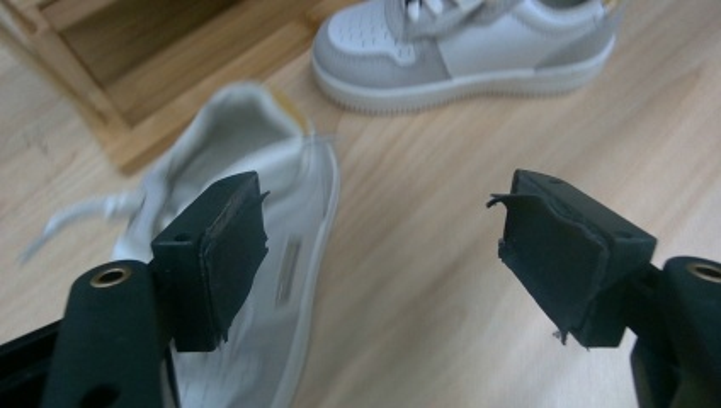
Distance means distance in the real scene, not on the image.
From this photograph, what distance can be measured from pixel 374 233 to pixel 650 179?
0.139 m

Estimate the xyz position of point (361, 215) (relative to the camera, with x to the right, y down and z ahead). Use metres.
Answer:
(0.000, 0.005, 0.189)

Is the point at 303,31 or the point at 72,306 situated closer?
the point at 72,306

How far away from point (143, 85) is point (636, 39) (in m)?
0.317

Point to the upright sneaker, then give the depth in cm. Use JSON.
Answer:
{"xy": [476, 43], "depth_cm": 17.3}

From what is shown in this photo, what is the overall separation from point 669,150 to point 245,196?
21.1cm

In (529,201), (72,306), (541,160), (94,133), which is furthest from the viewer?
(94,133)

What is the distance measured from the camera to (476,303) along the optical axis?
0.164 metres

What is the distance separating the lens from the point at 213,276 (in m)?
0.074

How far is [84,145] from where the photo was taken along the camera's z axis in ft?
0.760

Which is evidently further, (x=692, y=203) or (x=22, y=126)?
(x=22, y=126)

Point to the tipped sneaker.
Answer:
[272, 162]

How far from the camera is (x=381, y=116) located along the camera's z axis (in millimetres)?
216

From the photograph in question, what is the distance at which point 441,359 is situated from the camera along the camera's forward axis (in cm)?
15.7

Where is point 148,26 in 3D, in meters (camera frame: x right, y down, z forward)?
(-0.158, -0.133, 0.273)

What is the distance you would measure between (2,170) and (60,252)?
8.3cm

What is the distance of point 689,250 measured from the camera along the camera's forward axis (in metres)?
0.164

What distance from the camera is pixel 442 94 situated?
0.666 ft

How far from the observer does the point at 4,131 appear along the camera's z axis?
0.801 feet
